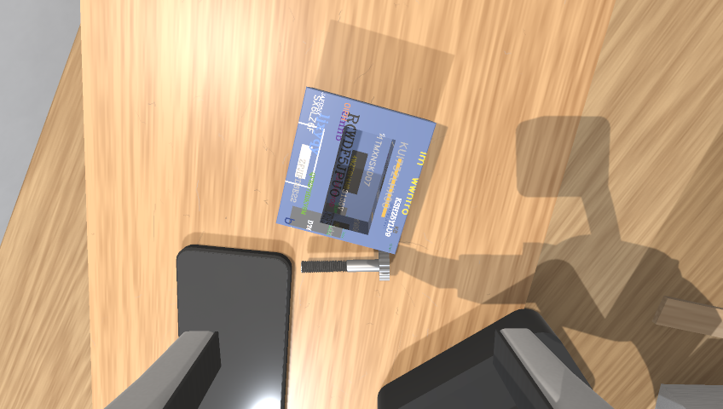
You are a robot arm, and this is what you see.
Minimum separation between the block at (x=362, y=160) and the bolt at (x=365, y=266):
6mm
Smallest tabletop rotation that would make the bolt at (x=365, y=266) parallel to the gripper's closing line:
2°
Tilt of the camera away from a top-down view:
15°
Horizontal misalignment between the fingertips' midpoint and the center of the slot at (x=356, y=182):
25mm
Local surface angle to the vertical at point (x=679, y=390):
0°
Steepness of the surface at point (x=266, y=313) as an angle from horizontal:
0°
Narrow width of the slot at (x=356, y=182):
28mm
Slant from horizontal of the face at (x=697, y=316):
0°
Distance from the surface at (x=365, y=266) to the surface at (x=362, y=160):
65mm
